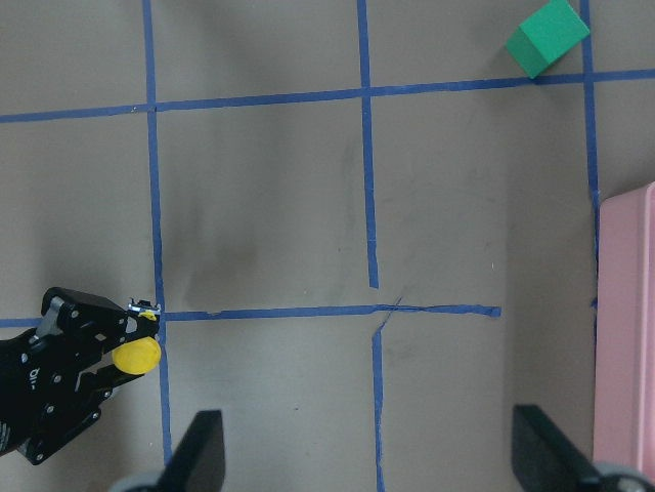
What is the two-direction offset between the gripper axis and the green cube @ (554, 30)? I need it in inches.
7.8 right; 9.2 up
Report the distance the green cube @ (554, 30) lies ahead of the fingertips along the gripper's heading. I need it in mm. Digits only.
318
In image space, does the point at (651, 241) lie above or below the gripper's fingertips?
above
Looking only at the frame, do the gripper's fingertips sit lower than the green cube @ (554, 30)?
yes
